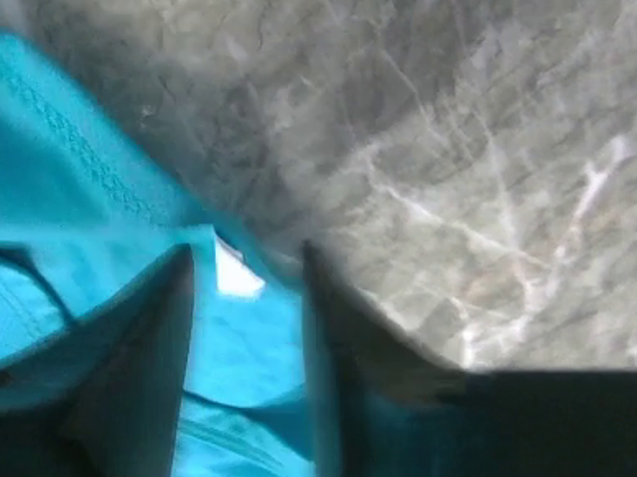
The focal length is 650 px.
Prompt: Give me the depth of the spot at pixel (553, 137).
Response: About 16.0 cm.

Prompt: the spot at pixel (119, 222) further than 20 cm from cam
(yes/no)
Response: No.

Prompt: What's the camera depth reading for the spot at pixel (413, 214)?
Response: About 17.3 cm.

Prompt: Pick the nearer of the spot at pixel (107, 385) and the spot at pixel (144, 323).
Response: The spot at pixel (107, 385).

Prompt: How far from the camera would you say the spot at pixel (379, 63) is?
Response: About 14.1 cm.

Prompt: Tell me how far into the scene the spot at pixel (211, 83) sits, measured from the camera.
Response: About 14.0 cm.

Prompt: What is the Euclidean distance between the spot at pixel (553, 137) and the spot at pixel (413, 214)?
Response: About 3.9 cm.

